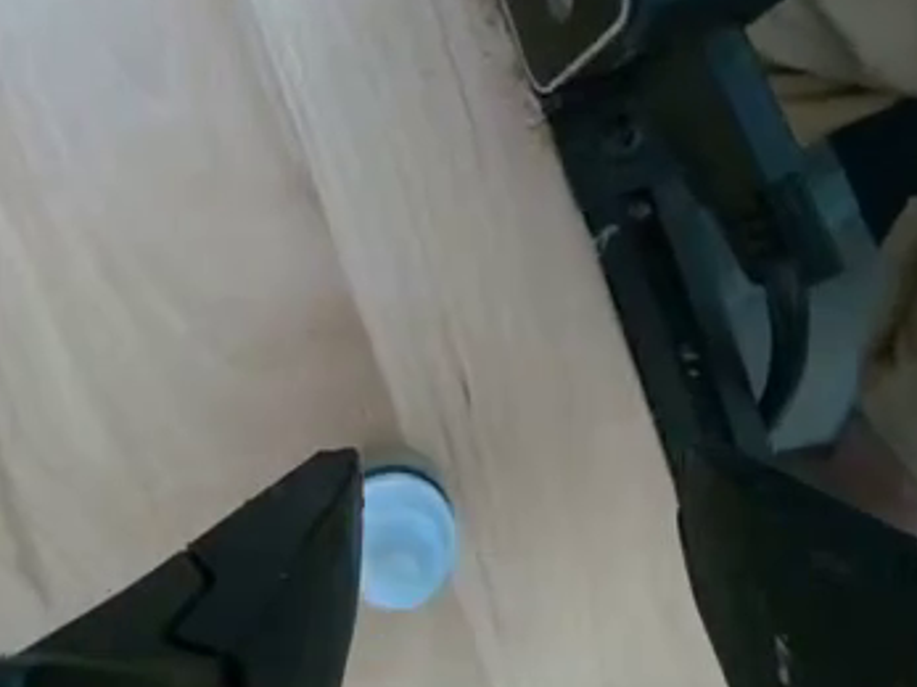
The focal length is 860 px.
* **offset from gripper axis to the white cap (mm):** left: 14, down: 9
